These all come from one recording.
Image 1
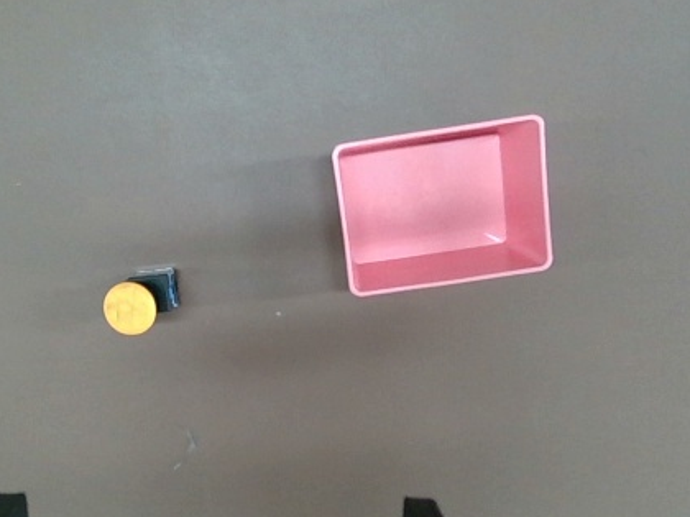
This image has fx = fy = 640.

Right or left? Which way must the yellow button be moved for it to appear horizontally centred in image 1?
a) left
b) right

b

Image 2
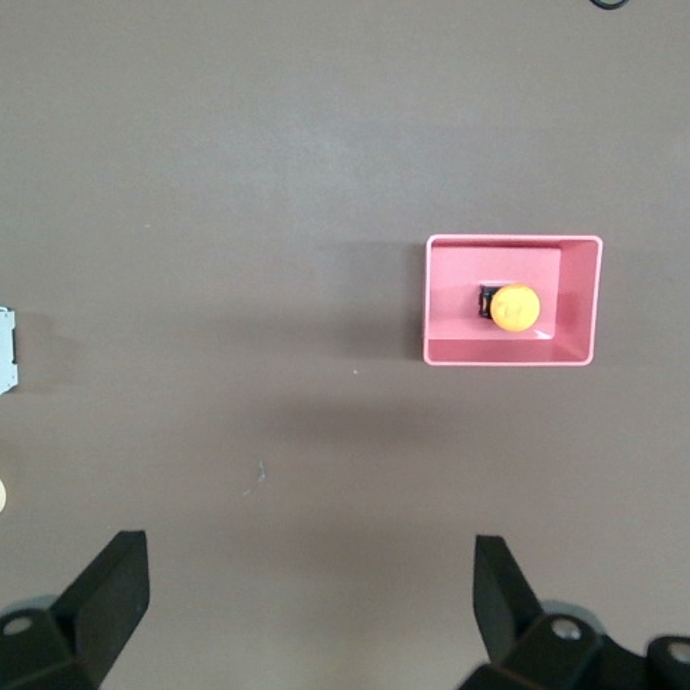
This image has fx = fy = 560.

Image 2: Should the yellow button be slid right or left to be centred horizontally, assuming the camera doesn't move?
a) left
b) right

a

